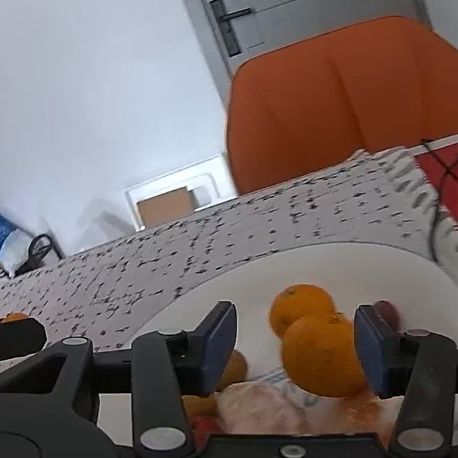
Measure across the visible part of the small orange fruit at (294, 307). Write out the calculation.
Actual span ≈ 3.7 cm
Edge pixels: (269, 320), (327, 292)
Span in the image = √((327 − 269)² + (320 − 292)²) = 64 px
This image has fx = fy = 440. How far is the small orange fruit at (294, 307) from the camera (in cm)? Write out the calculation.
Distance = focal length × actual span / span in the image = 440 × 3.7 / 64 = 25.4 cm
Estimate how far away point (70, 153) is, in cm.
173.7
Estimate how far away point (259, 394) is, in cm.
20.5
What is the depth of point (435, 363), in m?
0.081
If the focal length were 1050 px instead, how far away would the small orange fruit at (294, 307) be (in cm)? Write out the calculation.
Distance = focal length × actual span / span in the image = 1050 × 3.7 / 64 = 60.7 cm
